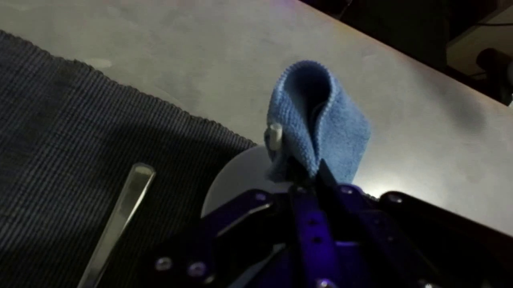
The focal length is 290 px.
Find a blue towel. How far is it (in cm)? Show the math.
Position in the image: (321, 119)
Edges: (316, 172), (318, 63)
Apparent size = sqrt((318 - 316)^2 + (172 - 63)^2) = 109 px
Real size: about 5.4 cm
Depth = focal length * real size / apparent size = 290 * 5.4 / 109 = 14.4 cm
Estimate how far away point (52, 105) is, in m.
0.20
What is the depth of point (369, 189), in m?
0.27
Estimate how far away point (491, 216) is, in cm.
31.6
